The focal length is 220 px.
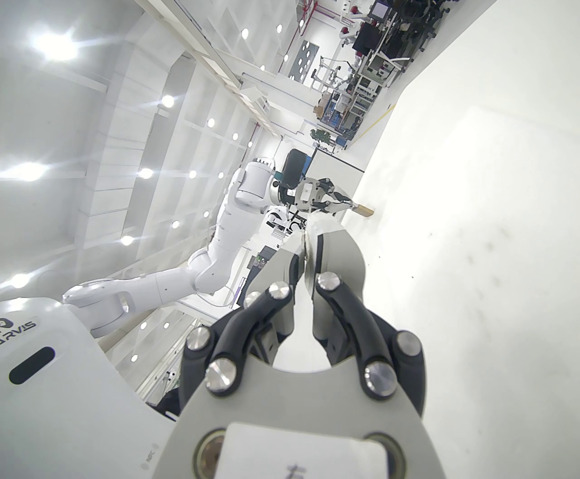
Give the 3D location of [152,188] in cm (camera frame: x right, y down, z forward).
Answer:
(-254.5, -73.8, 382.8)

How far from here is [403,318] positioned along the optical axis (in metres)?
0.22

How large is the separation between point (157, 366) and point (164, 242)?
116.54 inches

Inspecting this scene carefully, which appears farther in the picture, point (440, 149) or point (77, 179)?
point (77, 179)

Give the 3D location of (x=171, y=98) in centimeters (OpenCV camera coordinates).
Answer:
(-199.1, -213.6, 340.1)

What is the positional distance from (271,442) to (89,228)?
166.92 inches

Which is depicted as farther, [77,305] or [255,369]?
[77,305]

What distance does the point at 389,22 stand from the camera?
12.304 feet

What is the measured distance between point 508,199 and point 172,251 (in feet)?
19.64

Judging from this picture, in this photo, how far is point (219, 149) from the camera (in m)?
5.24

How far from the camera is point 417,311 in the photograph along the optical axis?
20.2 centimetres

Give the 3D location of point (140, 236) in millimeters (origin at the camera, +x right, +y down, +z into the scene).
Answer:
(-2909, 145, 4005)

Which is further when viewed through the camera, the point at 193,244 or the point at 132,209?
the point at 193,244

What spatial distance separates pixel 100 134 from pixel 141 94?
795 mm

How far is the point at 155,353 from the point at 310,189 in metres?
6.24

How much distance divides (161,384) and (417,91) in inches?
258.13

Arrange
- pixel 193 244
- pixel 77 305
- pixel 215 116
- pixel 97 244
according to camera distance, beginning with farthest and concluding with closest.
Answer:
1. pixel 193 244
2. pixel 215 116
3. pixel 97 244
4. pixel 77 305

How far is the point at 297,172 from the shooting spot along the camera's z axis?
1.277 feet

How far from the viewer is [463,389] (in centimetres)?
12.9

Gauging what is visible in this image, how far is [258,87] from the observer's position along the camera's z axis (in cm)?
492.4

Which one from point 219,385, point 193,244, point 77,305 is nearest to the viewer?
point 219,385

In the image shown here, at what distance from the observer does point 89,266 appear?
3253 mm

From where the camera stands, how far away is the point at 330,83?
18.767 ft
